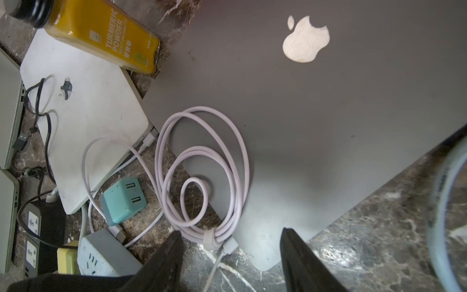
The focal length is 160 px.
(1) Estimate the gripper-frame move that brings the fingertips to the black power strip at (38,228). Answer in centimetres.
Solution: Left by 31.5 centimetres, down by 14.1 centimetres, forward by 11.5 centimetres
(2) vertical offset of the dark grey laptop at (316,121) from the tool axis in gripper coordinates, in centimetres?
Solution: Up by 4.8 centimetres
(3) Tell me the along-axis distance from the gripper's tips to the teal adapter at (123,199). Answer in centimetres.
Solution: Approximately 8.2 centimetres
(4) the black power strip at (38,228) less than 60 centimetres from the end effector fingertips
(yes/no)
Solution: Yes
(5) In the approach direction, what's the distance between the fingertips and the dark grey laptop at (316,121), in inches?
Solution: Approximately 2.3 inches
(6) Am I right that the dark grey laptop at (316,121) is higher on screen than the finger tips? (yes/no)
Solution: Yes
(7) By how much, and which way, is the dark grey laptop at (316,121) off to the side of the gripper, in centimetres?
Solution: Right by 6.3 centimetres
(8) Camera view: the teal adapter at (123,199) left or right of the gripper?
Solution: Left
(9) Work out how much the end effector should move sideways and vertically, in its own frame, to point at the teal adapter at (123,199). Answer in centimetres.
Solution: Left by 12.9 centimetres, down by 5.1 centimetres
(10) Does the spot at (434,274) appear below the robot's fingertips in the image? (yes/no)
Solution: Yes
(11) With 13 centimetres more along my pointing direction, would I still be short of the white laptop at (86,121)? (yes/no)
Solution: Yes
